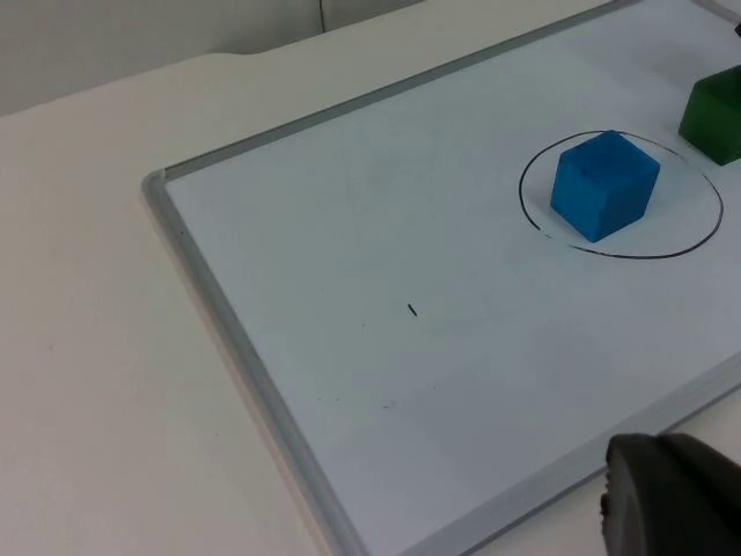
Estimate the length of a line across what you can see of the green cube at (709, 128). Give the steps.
Physical span ≈ 6.3 cm
Edges: (709, 77), (709, 158)
Span in pixels = 158 - 77 = 81 px
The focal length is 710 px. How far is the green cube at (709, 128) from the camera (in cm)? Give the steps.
Distance from the camera = focal length · physical span / span in pixels = 710 · 6.3 / 81 = 55.2 cm
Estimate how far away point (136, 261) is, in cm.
53.5
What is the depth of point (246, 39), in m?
0.75
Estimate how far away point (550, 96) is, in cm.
64.1
